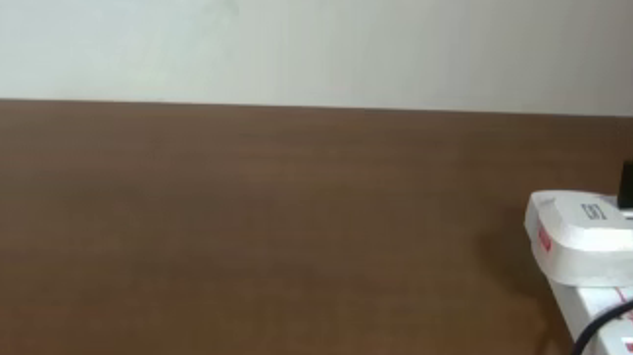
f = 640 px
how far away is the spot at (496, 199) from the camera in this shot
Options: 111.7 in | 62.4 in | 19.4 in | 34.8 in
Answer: 19.4 in
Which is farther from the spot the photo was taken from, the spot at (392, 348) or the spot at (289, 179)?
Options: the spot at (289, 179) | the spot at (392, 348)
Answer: the spot at (289, 179)
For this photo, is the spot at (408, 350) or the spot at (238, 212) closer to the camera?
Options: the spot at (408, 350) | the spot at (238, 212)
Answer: the spot at (408, 350)
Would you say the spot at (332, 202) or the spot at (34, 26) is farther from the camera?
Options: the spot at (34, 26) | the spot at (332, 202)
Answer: the spot at (34, 26)
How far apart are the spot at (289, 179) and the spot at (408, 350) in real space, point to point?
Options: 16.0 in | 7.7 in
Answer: 7.7 in
